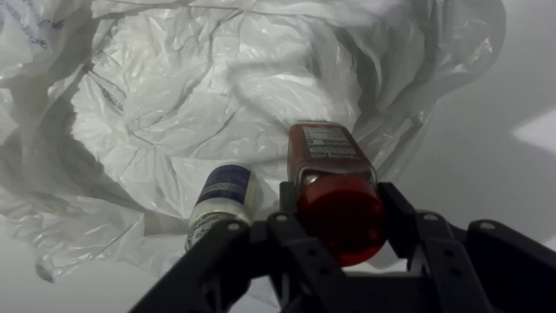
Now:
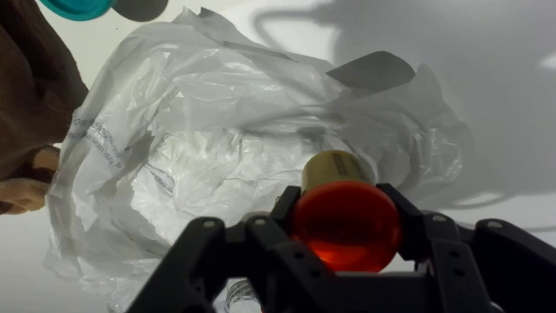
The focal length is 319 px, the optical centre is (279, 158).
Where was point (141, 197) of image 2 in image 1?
[85, 121]
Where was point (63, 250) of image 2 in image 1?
out of view
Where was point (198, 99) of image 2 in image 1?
out of view
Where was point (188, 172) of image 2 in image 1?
[143, 80]
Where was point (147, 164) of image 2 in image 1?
[92, 71]
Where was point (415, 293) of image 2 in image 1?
on the gripper
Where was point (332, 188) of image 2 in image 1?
moved
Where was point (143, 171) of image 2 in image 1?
[86, 82]
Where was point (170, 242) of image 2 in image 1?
[123, 187]
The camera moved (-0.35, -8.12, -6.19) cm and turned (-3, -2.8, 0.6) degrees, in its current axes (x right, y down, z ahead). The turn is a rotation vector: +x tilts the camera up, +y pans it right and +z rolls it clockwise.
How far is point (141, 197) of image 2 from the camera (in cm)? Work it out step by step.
In image 1: (85, 121)
Lens distortion: small
With the camera's turn undone = (85, 121) rotated by (3, 2.8, -0.6) degrees = (104, 107)
Shift in y = 107 − 197 = -90 px
Pixels from centre = 107 − 158 = -51 px
Depth = (focal length × move down − pixels from centre × move ahead) / shift = (319 × (-8.12) − (-51) × (-6.19)) / (-90) = (-2590.28 − 315.69) / (-90) = -2905.97 / (-90) = 32.3 cm
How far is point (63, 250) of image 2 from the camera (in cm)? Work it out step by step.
In image 1: out of view, so can't triangulate
Depth by eye ≈ 27.5 cm
